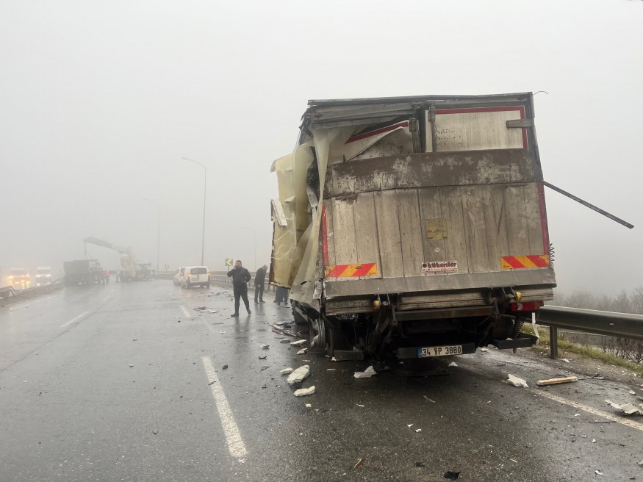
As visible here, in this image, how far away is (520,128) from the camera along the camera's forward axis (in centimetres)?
507

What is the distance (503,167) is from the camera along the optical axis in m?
4.87

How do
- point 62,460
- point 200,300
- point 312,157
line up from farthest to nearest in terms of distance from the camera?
point 200,300, point 312,157, point 62,460

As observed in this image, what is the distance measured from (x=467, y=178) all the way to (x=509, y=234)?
86 cm

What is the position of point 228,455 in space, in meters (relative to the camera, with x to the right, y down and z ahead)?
(-0.80, 1.85, 3.46)

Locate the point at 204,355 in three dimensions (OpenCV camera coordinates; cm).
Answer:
(-221, 217, 763)

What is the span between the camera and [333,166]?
5.04 meters

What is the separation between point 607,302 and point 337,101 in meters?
16.7

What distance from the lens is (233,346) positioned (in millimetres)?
8415

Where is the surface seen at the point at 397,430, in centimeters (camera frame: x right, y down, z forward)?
(74, 183, 387)

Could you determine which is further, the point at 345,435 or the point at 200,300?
the point at 200,300

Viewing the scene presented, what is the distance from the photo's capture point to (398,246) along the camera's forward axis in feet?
15.7

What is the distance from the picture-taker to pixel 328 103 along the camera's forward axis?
487 cm

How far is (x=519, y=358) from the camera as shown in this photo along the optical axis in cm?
662

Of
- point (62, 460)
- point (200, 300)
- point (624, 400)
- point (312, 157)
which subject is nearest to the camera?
point (62, 460)

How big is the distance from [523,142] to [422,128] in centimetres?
131

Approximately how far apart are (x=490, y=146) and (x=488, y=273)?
1620 millimetres

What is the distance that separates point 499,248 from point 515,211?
497 mm

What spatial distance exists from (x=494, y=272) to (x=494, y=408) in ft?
4.97

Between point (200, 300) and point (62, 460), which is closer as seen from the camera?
point (62, 460)

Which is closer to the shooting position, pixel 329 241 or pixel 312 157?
pixel 329 241

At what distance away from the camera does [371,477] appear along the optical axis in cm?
304

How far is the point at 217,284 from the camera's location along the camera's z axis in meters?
36.6
